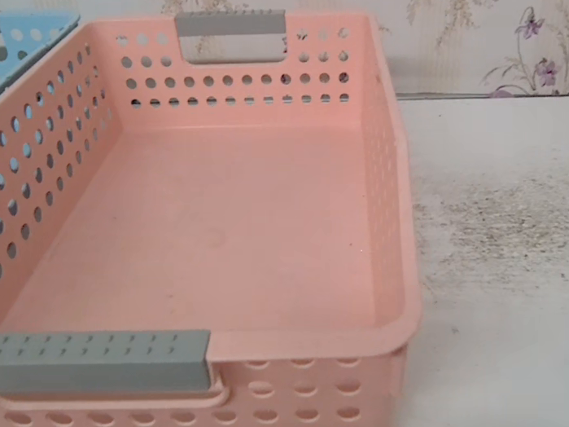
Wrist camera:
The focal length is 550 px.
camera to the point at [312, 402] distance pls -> 18.6 cm.
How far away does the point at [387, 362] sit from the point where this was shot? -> 16.8 cm.
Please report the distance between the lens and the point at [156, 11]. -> 49.6 cm.
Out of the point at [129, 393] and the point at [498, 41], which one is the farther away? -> The point at [498, 41].
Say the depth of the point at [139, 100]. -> 43.2 cm.
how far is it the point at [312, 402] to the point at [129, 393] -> 6.1 cm.
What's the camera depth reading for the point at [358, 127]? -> 42.3 cm.
